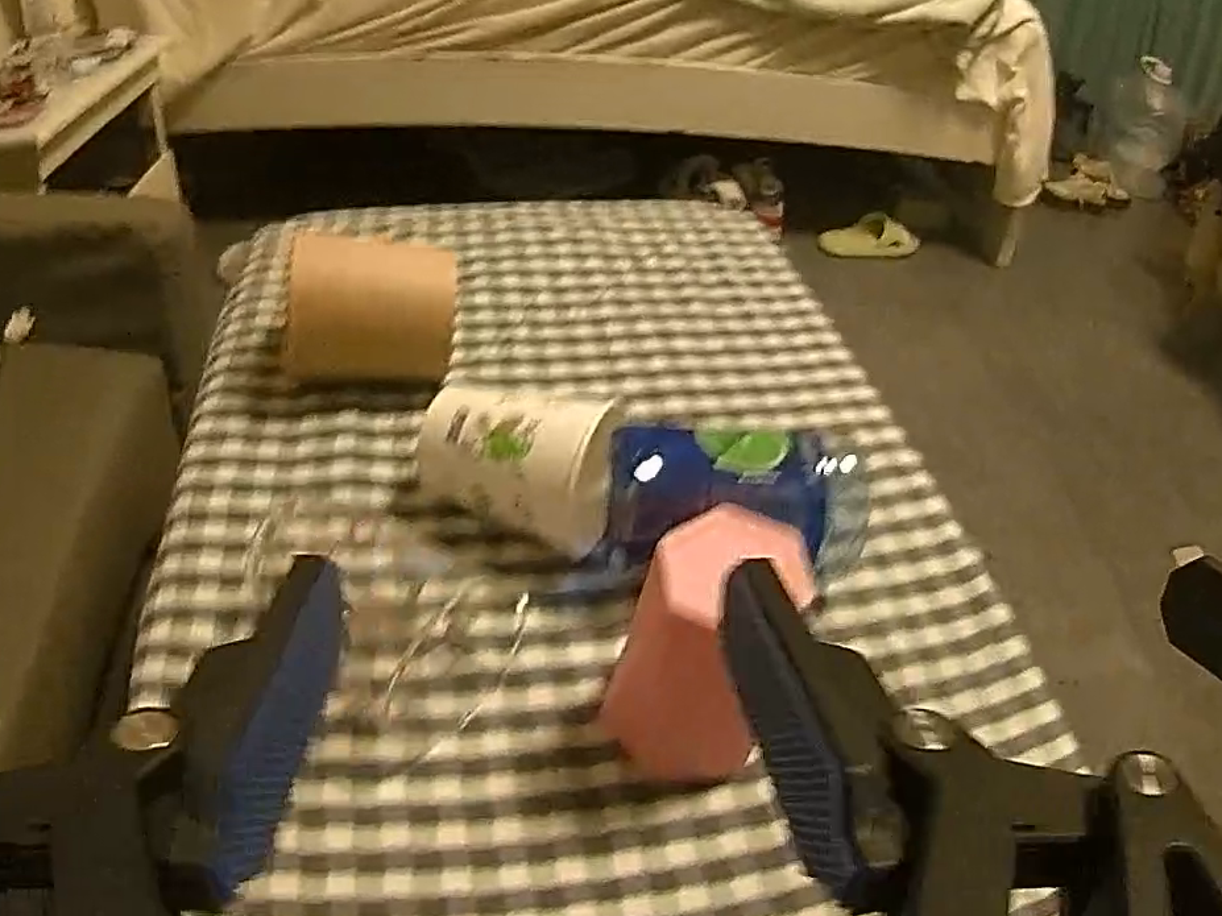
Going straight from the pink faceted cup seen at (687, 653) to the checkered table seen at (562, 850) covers 0.09 metres.
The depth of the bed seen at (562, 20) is 1.37 metres.
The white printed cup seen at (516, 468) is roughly 0.06 metres across.
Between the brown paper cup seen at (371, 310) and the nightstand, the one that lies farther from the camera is the nightstand.
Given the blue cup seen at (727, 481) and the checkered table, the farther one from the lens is the blue cup.
